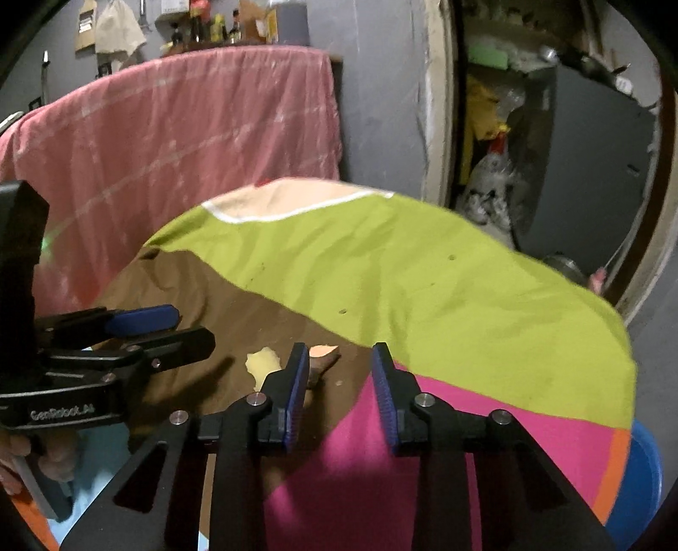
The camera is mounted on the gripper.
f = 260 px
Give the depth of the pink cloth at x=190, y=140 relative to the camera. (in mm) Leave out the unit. 270
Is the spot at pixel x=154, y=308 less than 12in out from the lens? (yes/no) Yes.
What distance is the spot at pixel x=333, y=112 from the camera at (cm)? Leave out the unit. 49.6
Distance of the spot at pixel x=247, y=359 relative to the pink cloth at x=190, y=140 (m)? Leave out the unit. 0.300
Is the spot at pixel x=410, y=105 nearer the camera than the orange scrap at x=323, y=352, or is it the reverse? orange scrap at x=323, y=352
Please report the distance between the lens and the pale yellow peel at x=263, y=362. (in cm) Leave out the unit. 15.0
